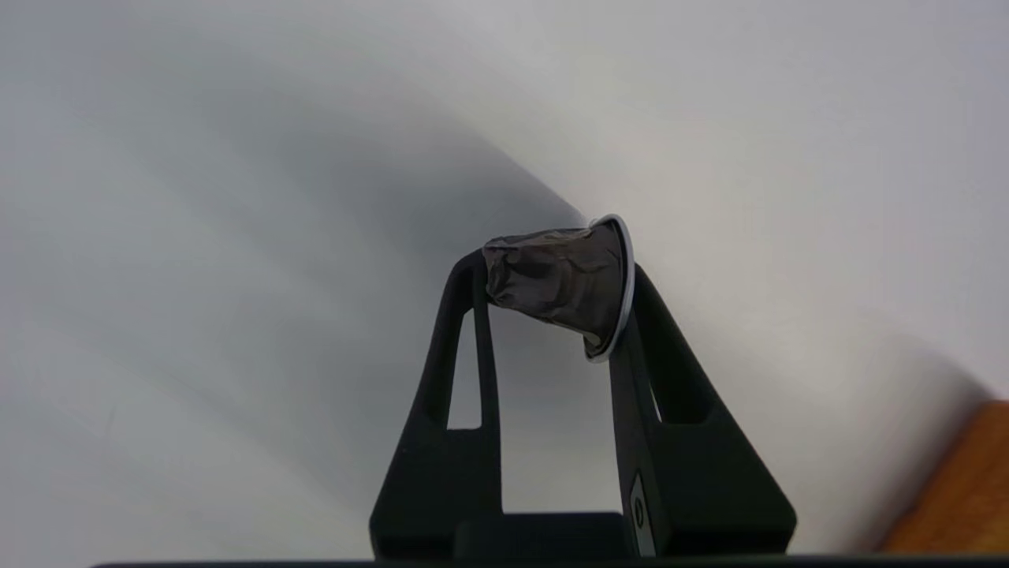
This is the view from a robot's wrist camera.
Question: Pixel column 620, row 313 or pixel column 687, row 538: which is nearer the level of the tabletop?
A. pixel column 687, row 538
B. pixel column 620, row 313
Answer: B. pixel column 620, row 313

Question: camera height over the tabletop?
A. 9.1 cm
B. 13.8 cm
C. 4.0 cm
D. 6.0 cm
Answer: B. 13.8 cm

